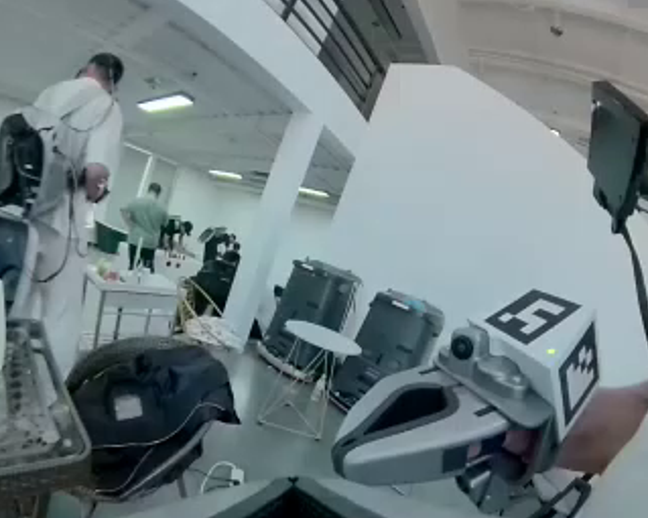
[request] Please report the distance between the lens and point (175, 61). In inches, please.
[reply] Around 111.9 inches
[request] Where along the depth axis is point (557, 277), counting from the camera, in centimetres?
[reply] Around 249.6 centimetres
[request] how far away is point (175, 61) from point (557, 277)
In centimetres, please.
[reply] Around 419.3 centimetres
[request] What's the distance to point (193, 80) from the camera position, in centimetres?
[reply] Around 319.4 centimetres
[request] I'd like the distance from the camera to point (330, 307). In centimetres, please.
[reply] Around 272.3 centimetres
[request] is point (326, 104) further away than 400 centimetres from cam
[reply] No
